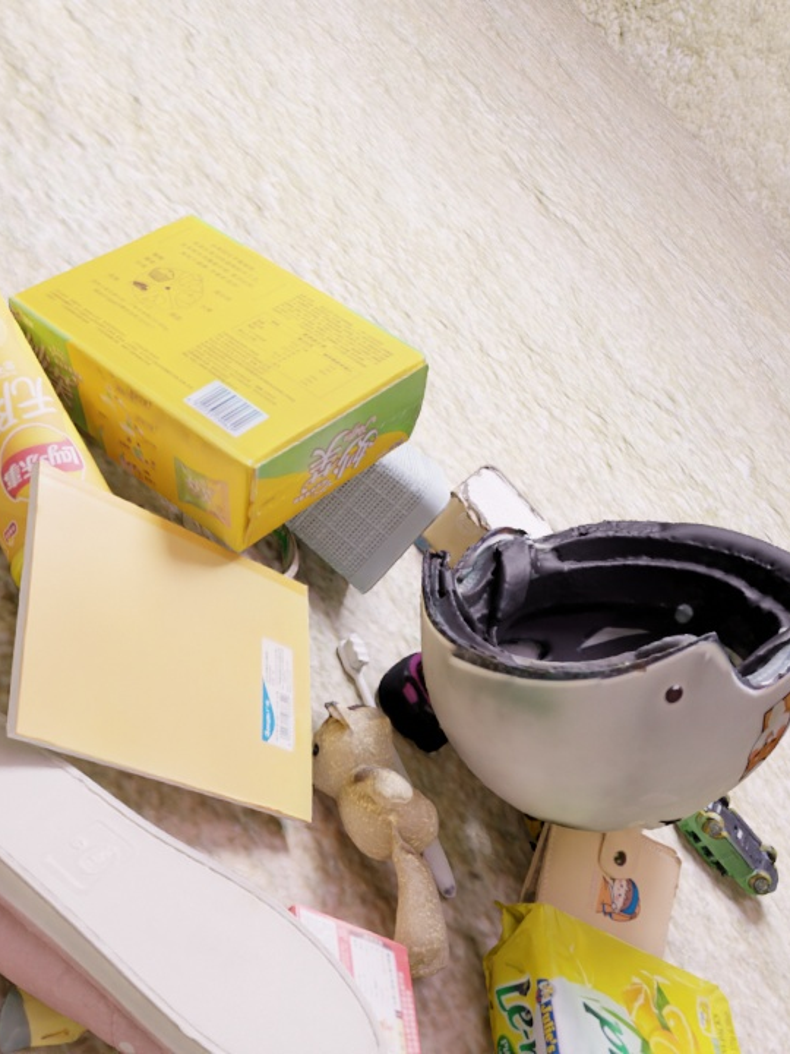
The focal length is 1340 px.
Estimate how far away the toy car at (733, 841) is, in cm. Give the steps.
Edge pixels: (697, 812), (770, 893)
Physical size parallel to the image plane ≈ 8.0 cm
Size in pixels = √((770 - 697)² + (893 - 812)²) = 109 px
Depth = focal length × physical size / size in pixels = 1340 × 8.0 / 109 = 98.3 cm
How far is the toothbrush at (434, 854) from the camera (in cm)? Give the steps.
Edge pixels: (344, 637), (449, 898)
Physical size parallel to the image plane ≈ 17.5 cm
Size in pixels = √((449 - 344)² + (898 - 637)²) = 281 px
Depth = focal length × physical size / size in pixels = 1340 × 17.5 / 281 = 83.5 cm
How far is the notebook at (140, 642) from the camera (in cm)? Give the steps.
Edge pixels: (38, 464), (311, 820)
Physical size parallel to the image plane ≈ 23.5 cm
Size in pixels = √((311 - 38)² + (820 - 464)²) = 449 px
Depth = focal length × physical size / size in pixels = 1340 × 23.5 / 449 = 70.1 cm
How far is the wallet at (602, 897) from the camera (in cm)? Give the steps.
Edge pixels: (531, 861), (674, 901)
Physical size parallel to the image plane ≈ 9.5 cm
Size in pixels = √((674 - 531)² + (901 - 861)²) = 148 px
Depth = focal length × physical size / size in pixels = 1340 × 9.5 / 148 = 86.0 cm
